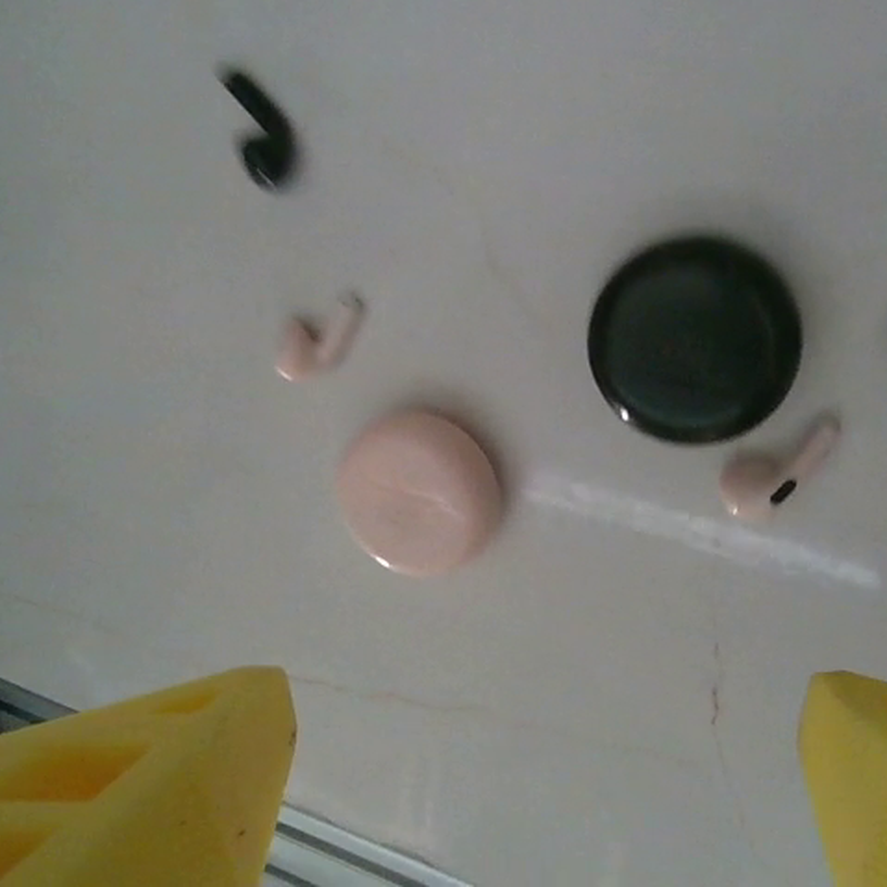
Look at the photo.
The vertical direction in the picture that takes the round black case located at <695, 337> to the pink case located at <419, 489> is down.
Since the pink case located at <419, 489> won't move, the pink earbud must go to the left in the image to meet it.
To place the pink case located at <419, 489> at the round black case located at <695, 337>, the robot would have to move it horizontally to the right in the image.
